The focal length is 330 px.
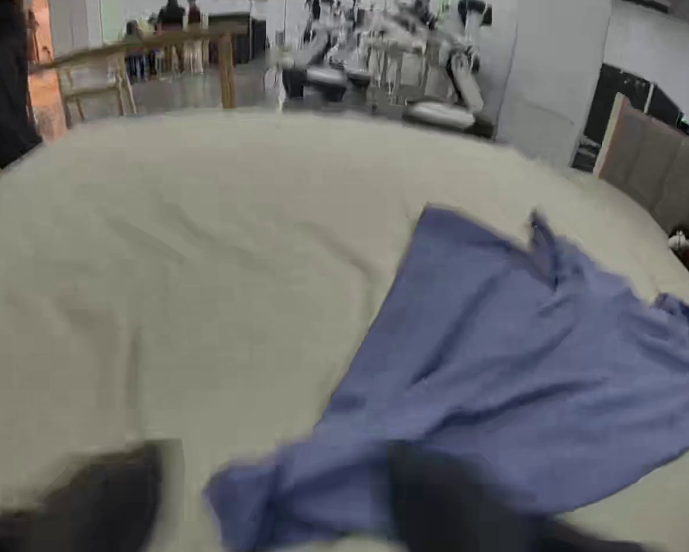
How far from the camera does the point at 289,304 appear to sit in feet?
1.04

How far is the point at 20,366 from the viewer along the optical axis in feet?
0.63

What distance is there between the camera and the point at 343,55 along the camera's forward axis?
413.9 cm

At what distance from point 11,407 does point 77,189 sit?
45.7 cm

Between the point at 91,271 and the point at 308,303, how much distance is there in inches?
9.96

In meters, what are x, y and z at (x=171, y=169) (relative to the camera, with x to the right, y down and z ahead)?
(-0.310, -0.203, 0.537)

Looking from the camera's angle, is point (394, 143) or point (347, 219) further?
point (394, 143)

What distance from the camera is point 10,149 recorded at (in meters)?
0.67

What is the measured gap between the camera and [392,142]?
2.711 feet

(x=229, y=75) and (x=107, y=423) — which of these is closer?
(x=107, y=423)

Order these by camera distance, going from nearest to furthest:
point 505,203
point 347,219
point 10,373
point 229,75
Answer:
point 10,373 → point 347,219 → point 505,203 → point 229,75

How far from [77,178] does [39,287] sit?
36.0 centimetres

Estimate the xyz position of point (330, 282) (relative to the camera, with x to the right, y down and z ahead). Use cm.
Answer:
(-1.5, 0.6, 35.2)

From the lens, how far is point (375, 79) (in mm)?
4168

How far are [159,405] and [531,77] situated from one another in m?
3.56

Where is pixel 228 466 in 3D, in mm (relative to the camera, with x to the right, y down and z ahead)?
(-73, 128, 187)

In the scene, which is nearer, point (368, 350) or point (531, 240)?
point (368, 350)

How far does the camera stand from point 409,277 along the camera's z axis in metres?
0.37

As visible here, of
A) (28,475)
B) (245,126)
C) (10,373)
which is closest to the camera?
(28,475)

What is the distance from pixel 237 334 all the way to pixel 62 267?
0.25 meters

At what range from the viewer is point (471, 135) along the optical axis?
233.4 centimetres

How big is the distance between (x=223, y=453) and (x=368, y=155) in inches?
25.65

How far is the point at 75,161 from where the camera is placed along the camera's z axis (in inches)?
22.13
